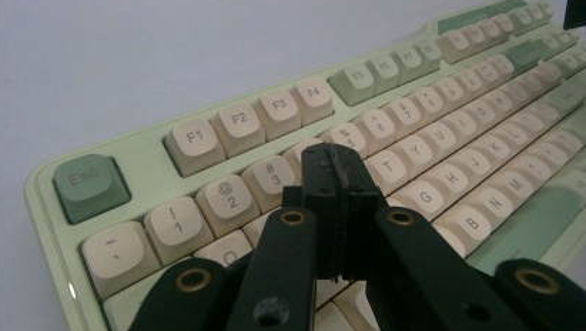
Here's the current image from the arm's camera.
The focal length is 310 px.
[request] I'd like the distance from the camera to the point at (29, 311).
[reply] Around 0.109 m.
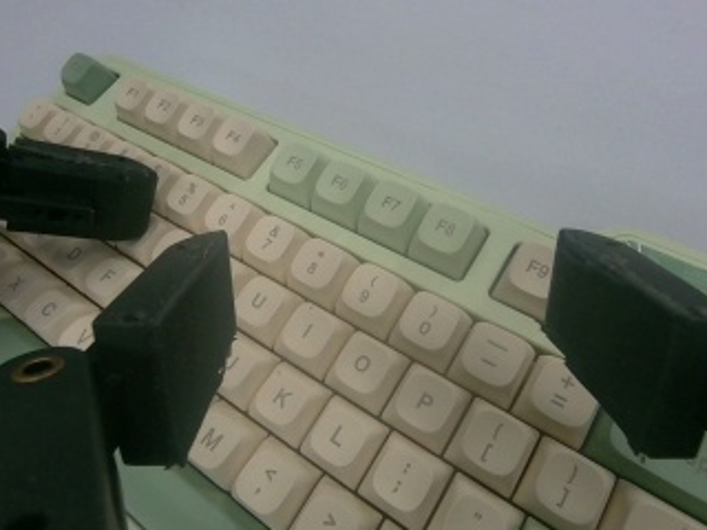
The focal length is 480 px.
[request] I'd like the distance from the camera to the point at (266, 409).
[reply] Around 0.130 m.
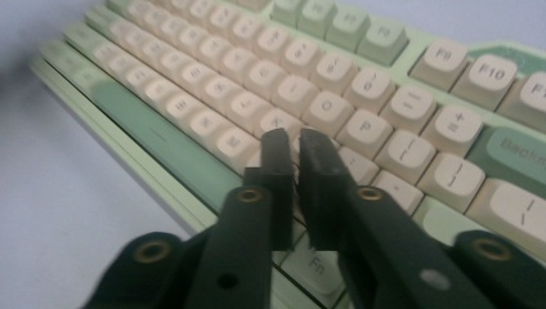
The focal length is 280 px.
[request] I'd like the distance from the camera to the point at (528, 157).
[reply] Around 0.097 m.
